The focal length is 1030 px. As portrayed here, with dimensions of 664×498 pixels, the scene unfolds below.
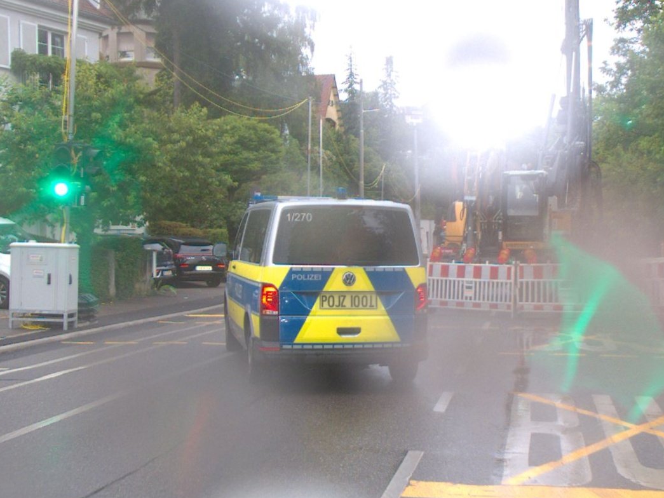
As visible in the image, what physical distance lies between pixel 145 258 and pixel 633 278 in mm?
12367

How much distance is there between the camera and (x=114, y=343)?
50.3 ft

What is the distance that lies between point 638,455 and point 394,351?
3.20m

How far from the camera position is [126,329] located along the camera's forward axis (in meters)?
17.8

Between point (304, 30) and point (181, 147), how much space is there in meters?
36.3

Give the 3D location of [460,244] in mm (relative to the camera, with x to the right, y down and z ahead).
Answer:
(3258, -99, 25817)

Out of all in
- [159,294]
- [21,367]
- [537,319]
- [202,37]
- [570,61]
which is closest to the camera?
[21,367]

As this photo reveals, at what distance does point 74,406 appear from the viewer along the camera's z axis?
948 cm

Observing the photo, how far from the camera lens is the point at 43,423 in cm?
865

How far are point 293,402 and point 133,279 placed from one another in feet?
51.5

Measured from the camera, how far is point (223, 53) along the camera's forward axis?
40.1 m

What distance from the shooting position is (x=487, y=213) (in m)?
26.2

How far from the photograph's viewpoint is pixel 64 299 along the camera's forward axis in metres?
16.8

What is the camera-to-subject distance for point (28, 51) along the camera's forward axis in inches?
1311

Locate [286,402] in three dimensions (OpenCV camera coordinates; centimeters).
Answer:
(-44, 141, 992)

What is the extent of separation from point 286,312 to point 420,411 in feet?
5.17

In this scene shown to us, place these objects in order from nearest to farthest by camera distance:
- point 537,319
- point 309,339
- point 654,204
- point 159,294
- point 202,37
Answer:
point 309,339 < point 537,319 < point 159,294 < point 202,37 < point 654,204

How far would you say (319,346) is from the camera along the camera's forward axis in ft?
32.9

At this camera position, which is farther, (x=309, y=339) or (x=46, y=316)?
(x=46, y=316)

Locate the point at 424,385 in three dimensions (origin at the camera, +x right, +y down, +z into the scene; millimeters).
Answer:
(934, 1324, 10367)

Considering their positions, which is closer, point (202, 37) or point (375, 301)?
point (375, 301)

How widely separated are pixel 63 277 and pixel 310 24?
143 ft

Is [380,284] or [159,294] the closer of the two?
[380,284]
